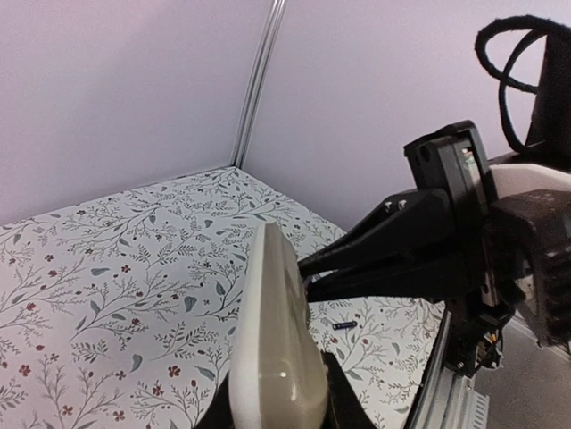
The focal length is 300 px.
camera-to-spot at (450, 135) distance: 0.12 m
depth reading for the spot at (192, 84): 0.68 m
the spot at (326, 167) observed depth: 0.81 m
